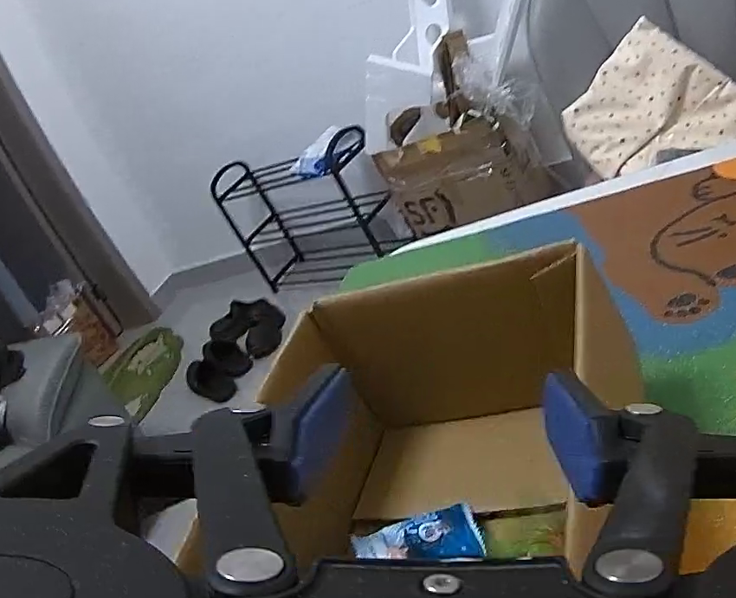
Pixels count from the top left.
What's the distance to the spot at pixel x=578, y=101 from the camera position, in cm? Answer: 94.5 centimeters
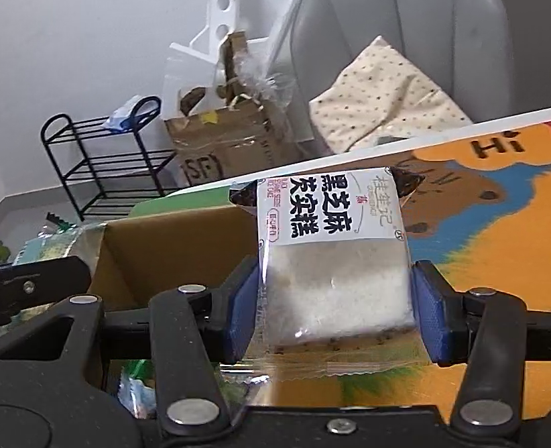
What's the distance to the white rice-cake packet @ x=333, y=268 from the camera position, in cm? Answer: 13.4 centimeters
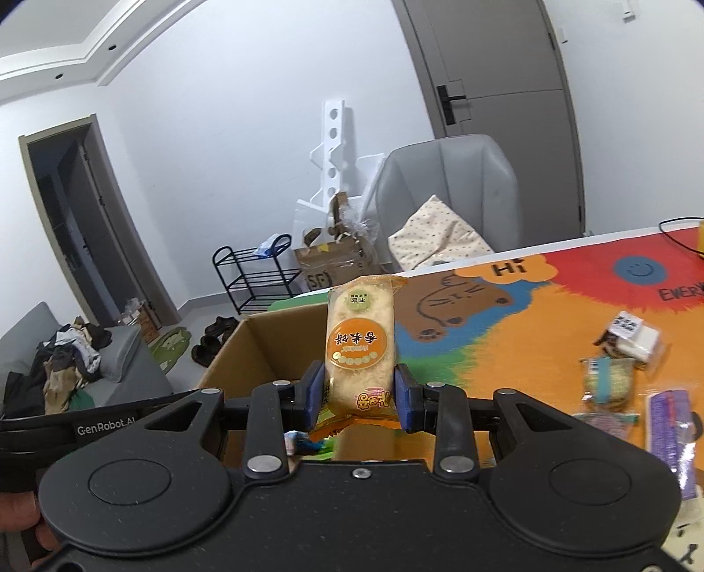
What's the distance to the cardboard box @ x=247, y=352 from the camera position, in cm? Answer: 34.4 centimeters
